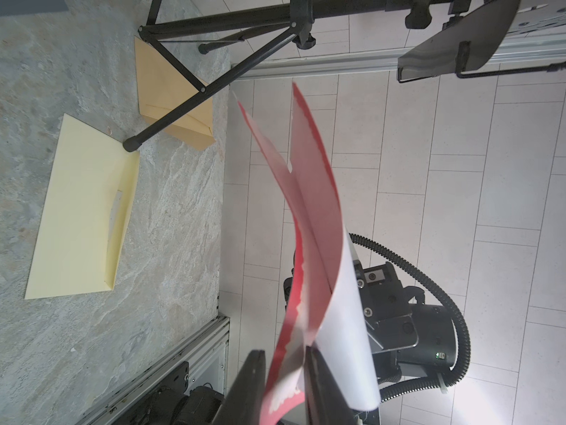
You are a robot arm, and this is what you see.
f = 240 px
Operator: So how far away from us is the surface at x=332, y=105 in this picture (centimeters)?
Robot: It's roughly 66.5 centimeters from the lens.
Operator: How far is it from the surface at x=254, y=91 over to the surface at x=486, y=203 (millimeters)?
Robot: It comes to 678 millimeters.
